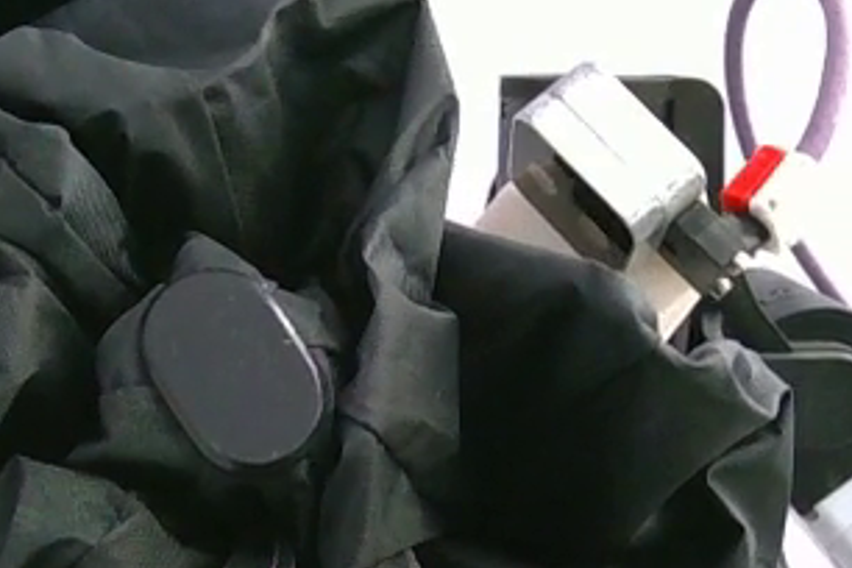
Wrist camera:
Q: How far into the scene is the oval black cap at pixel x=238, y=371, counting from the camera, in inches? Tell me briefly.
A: The depth of the oval black cap at pixel x=238, y=371 is 4.9 inches.
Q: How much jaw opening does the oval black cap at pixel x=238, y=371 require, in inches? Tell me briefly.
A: The oval black cap at pixel x=238, y=371 measures 0.7 inches across.
